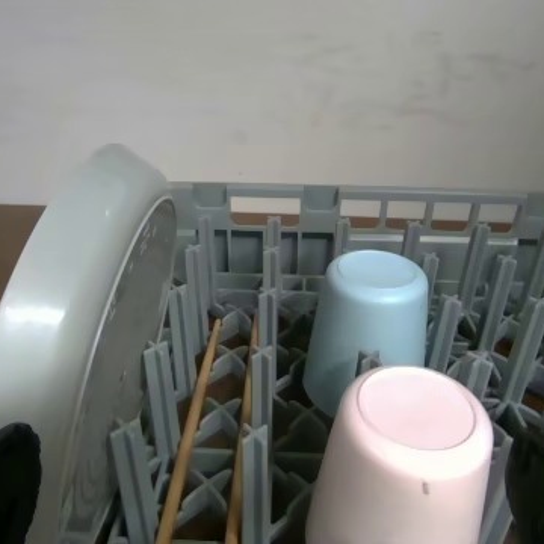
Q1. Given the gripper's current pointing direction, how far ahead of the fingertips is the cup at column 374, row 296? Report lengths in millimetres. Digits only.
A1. 159

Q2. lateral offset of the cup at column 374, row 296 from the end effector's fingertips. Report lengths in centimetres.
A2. 5.3 to the right

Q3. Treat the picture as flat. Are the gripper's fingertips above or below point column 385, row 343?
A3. below

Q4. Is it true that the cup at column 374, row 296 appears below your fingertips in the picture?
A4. no

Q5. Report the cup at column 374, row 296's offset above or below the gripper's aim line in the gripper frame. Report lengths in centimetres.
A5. 4.9 down

